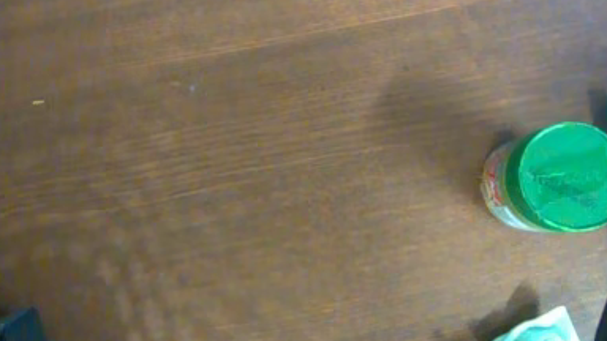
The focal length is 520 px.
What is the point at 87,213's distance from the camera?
405mm

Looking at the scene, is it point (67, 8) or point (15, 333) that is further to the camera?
point (67, 8)

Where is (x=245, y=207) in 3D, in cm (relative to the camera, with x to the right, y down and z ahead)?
(-4.4, 2.8, 39.8)

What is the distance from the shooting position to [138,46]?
0.416m

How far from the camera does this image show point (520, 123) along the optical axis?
1.280 feet

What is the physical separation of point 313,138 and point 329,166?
25mm

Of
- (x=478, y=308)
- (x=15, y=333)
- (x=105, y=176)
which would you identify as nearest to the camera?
(x=15, y=333)

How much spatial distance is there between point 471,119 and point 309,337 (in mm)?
206

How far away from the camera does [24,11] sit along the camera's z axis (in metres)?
0.426

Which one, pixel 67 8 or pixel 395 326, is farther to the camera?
pixel 67 8

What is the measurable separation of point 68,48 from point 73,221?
143 mm

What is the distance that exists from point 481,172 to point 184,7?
0.271 m

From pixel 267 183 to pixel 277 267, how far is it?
6.4cm

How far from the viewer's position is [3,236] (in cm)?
40.8

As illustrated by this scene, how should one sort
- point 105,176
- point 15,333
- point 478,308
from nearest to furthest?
point 15,333
point 478,308
point 105,176

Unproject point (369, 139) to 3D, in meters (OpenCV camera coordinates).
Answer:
(0.051, -0.024, 0.397)

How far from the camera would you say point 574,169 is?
0.990 feet

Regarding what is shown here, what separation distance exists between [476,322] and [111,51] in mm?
356

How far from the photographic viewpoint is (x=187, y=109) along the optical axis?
1.340 feet

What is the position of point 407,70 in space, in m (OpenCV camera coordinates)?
(0.081, -0.079, 0.400)

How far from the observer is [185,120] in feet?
1.338

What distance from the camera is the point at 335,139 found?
0.398 meters

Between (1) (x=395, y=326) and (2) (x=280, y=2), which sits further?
(2) (x=280, y=2)
